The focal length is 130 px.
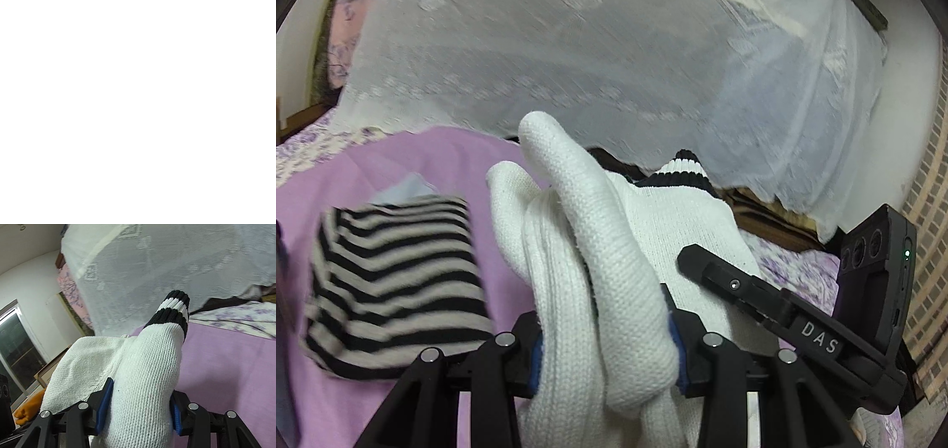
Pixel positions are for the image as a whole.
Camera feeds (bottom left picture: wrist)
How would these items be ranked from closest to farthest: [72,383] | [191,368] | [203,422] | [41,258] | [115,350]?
1. [203,422]
2. [72,383]
3. [115,350]
4. [191,368]
5. [41,258]

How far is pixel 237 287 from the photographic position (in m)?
0.418

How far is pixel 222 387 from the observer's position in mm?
224

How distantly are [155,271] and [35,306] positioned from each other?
1.558 meters

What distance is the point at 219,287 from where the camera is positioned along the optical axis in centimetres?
48.4

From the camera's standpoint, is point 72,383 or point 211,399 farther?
point 211,399

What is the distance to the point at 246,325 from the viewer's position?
31.2 centimetres

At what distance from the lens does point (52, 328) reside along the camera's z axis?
57.62 inches

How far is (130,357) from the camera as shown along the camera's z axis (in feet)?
0.396

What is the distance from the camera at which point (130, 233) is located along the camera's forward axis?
0.560 m

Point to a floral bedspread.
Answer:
[256, 320]

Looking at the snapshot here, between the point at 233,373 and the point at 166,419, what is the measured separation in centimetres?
25.4

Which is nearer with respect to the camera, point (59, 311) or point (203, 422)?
point (203, 422)

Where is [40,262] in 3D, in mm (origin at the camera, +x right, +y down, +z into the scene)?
(-1425, -1121, 1330)

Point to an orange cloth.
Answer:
(29, 407)

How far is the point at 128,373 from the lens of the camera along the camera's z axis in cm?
10.3

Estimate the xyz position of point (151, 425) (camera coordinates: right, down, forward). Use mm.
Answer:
(8, 56, 70)

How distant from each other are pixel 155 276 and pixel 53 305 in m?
1.454

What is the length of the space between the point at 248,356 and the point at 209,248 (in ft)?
1.477

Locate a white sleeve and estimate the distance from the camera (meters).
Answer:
(148, 373), 0.095 meters

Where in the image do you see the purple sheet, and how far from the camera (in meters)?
(246, 383), 0.190 meters

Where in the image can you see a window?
(6, 347)
